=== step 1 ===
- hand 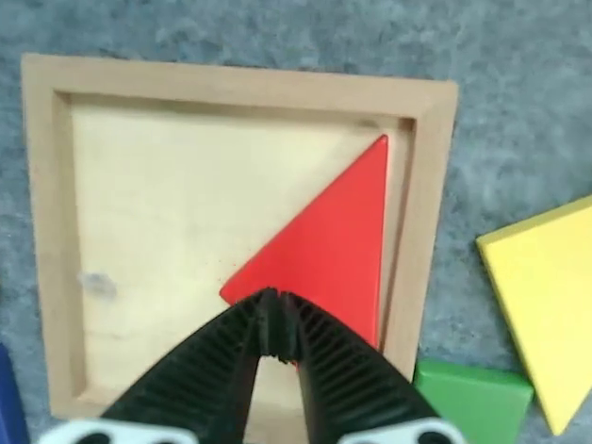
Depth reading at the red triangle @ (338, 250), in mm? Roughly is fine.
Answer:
125
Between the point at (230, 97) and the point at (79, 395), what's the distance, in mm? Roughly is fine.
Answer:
115
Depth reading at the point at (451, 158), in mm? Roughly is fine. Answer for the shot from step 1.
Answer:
124
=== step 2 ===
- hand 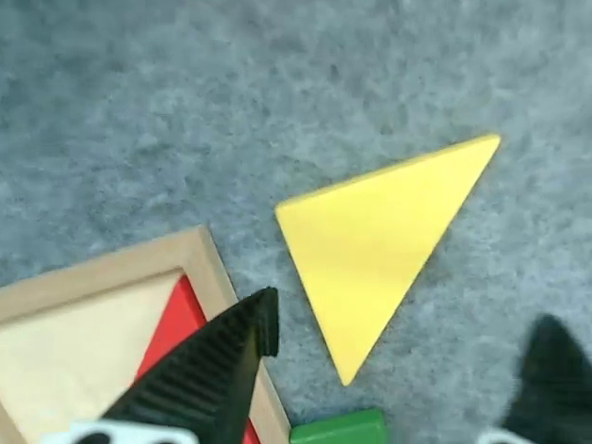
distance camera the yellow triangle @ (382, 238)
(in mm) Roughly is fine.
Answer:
132
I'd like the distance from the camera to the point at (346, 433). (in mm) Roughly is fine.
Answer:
154
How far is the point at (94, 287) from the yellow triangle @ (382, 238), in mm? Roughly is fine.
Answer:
99
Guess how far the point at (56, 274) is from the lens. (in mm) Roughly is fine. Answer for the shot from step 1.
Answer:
139
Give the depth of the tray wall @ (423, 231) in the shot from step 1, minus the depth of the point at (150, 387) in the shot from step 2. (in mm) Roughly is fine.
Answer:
37
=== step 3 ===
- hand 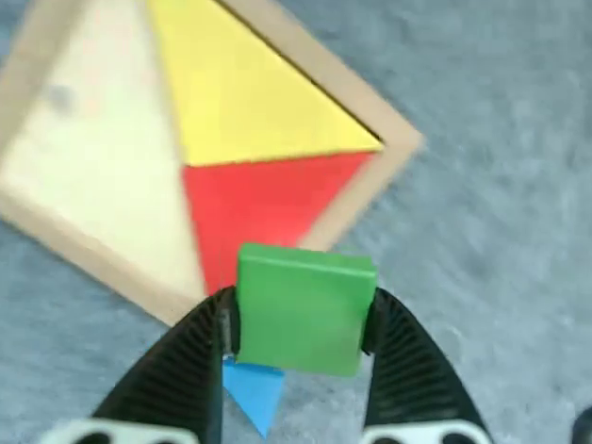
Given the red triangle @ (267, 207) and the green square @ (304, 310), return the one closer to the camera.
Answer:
green square
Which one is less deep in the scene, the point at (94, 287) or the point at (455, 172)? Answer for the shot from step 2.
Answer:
point at (455, 172)
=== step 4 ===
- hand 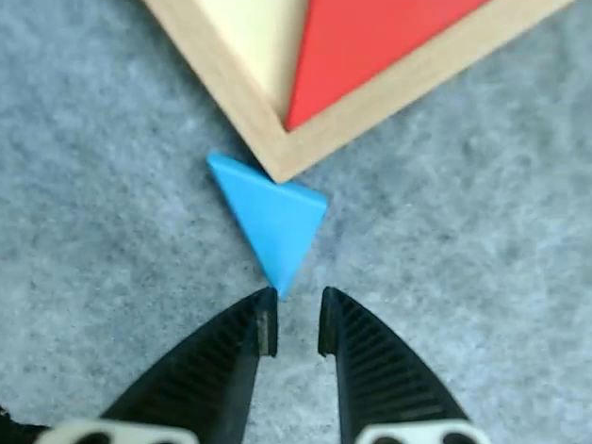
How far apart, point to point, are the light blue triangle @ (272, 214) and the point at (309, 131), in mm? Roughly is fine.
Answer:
25
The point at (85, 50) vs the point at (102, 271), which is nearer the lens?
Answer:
point at (85, 50)
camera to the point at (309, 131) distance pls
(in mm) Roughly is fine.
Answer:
106
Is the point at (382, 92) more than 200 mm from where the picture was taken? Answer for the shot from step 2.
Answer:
nope
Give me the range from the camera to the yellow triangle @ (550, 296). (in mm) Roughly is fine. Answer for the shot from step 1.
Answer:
120
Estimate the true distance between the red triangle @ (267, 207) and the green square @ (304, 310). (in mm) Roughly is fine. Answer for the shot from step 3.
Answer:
50
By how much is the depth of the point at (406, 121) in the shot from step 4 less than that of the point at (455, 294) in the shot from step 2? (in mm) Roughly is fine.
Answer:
31
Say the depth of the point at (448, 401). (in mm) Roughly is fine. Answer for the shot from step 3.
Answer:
83
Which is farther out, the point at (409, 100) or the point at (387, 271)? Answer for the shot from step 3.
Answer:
point at (387, 271)
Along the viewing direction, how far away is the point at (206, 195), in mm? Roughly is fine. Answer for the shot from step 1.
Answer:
132
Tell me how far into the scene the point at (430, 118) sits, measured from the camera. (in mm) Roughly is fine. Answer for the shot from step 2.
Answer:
127
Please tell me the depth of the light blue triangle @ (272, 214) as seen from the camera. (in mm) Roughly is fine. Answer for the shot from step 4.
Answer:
117
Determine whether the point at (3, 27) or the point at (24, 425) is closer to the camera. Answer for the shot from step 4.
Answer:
point at (3, 27)
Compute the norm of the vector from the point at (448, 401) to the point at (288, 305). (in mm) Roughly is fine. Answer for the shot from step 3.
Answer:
49
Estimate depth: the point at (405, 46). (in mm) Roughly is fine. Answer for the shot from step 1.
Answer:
118
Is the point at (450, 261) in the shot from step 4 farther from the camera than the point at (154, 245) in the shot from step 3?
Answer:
nope
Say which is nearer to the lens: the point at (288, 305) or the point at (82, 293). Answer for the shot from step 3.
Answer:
point at (288, 305)
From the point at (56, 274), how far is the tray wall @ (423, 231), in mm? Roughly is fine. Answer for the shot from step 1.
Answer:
116
